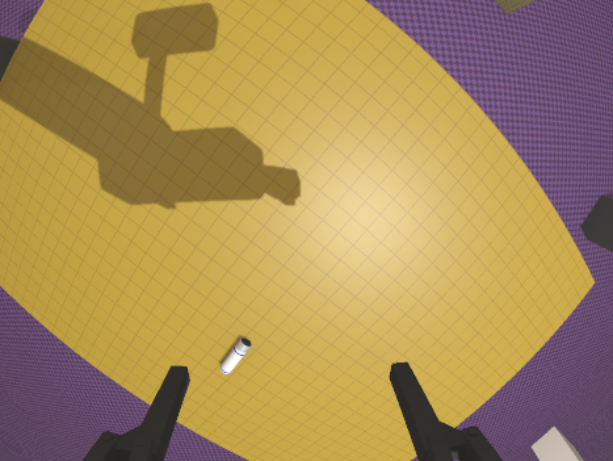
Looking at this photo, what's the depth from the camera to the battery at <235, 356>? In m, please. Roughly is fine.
The battery at <235, 356> lies at roughly 0.36 meters from the camera.
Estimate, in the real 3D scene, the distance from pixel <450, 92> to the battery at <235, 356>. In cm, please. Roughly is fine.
The distance of pixel <450, 92> from the battery at <235, 356> is about 36 centimeters.
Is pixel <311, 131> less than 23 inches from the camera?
yes
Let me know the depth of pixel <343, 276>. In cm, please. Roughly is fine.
From the lens, pixel <343, 276> is about 35 centimeters away.
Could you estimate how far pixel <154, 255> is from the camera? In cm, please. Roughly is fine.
Relative to the camera, pixel <154, 255> sits at a depth of 34 centimeters.
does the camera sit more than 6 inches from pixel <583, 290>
yes
